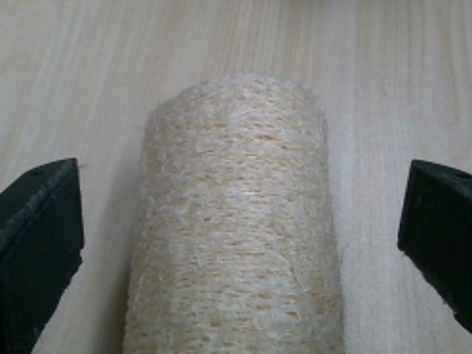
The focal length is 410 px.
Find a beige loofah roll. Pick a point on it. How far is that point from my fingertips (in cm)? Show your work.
Where the fingertips would meet: at (240, 183), depth ≈ 11.4 cm
Beige loofah roll: at (235, 316), depth ≈ 7.3 cm
Ahead = object depth − fingertip depth = 7.3 − 11.4 = -4.1 cm
Right of the fingertips ≈ -0.4 cm
Down from the fingertips ≈ 2.1 cm
Straight-line distance = √(ahead² + right² + down²) = √((-4.1)² + (-0.4)² + 2.1²) = 4.6 cm
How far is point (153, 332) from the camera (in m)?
0.078
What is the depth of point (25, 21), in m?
0.165
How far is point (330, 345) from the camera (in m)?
0.078
